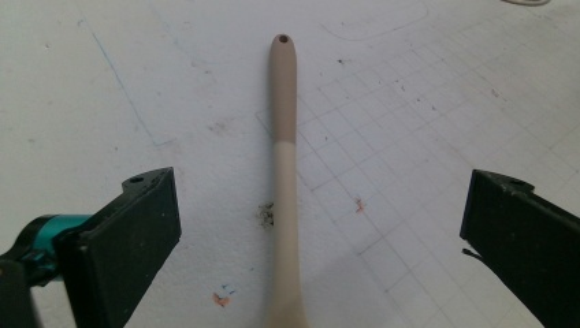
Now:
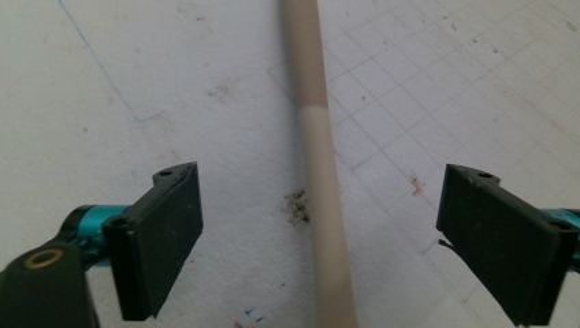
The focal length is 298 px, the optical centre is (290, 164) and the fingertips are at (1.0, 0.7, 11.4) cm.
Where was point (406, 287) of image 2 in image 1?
[344, 278]
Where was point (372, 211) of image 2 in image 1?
[324, 221]
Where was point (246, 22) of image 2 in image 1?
[243, 77]
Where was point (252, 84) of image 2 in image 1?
[242, 123]
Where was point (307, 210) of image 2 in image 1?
[273, 217]
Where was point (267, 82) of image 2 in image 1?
[254, 122]
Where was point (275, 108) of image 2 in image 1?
[258, 142]
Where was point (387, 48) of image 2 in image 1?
[349, 102]
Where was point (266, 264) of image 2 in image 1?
[240, 254]
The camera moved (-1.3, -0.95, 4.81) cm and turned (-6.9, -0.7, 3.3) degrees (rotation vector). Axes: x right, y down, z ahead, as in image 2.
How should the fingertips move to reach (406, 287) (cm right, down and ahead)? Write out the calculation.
In image 1: (344, 278)
Lens distortion: small
Corrected for the turn = (344, 278) rotated by (6.9, 0.7, -3.3) degrees = (351, 235)
Disparity in x = 351 - 406 = -55 px
Pixels from centre = 351 - 290 = 61 px
Depth = (focal length · move right - pixels from centre · move ahead) / disparity = (298 · (-1.3) - 61 · 4.81) / (-55) = (-387.4 - 293.41) / (-55) = -680.81 / (-55) = 12.4 cm
Right of the camera = (x - centre x) · depth / focal length = (406 - 290) · 12.4 / 298 = 4.8 cm
Down from the camera = (y - centre y) · depth / focal length = (287 - 164) · 12.4 / 298 = 5.1 cm
From the fingertips = (right, down, depth) - fingertips = (4.8, 5.1, 12.4) - (1.0, 0.7, 11.4) = (3.8, 4.4, 1.0) cm
Between the fingers? no
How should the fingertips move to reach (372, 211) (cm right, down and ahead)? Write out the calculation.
In image 1: (324, 221)
Lens distortion: small
Corrected for the turn = (324, 221) rotated by (6.9, 0.7, -3.3) degrees = (329, 182)
Disparity in x = 329 - 372 = -43 px
Pixels from centre = 329 - 290 = 39 px
Depth = (focal length · move right - pixels from centre · move ahead) / disparity = (298 · (-1.3) - 39 · 4.81) / (-43) = (-387.4 - 187.59) / (-43) = -574.99 / (-43) = 13.4 cm
Right of the camera = (x - centre x) · depth / focal length = (372 - 290) · 13.4 / 298 = 3.7 cm
Down from the camera = (y - centre y) · depth / focal length = (211 - 164) · 13.4 / 298 = 2.1 cm
From the fingertips = (right, down, depth) - fingertips = (3.7, 2.1, 13.4) - (1.0, 0.7, 11.4) = (2.7, 1.4, 2.0) cm
Between the fingers? no
